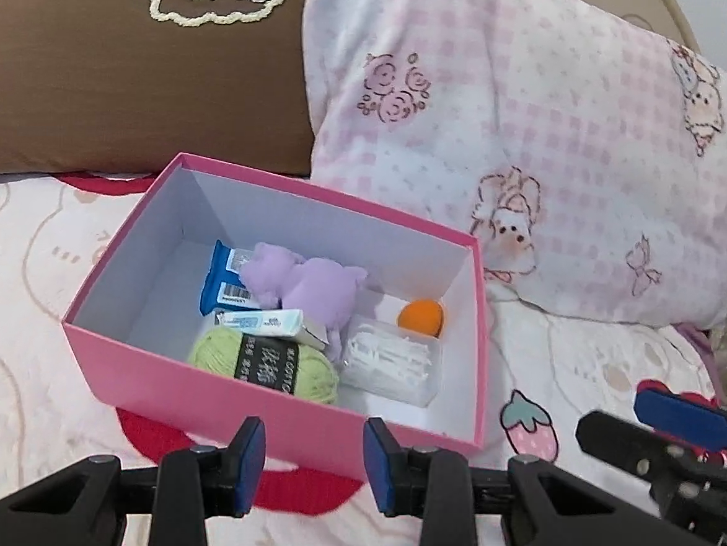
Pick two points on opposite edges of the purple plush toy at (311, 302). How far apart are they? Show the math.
Real span ≈ 10.1 cm
Endpoints: (239, 278), (351, 316)
Span in the image = √((351 − 239)² + (316 − 278)²) = 118 px
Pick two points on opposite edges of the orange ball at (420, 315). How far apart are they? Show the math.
Real span ≈ 4.2 cm
Endpoints: (401, 310), (442, 321)
Span in the image = √((442 − 401)² + (321 − 310)²) = 42 px
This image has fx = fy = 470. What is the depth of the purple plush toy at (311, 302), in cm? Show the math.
Depth = focal length × real span / span in the image = 470 × 10.1 / 118 = 40.2 cm
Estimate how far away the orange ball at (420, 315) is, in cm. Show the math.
Depth = focal length × real span / span in the image = 470 × 4.2 / 42 = 47.0 cm
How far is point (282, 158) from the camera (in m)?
0.495
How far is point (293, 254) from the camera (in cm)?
41.4
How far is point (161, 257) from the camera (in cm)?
42.7
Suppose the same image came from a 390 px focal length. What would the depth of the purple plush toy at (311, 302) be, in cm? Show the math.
Depth = focal length × real span / span in the image = 390 × 10.1 / 118 = 33.4 cm
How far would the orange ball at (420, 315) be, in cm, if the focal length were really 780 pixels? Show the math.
Depth = focal length × real span / span in the image = 780 × 4.2 / 42 = 78.0 cm
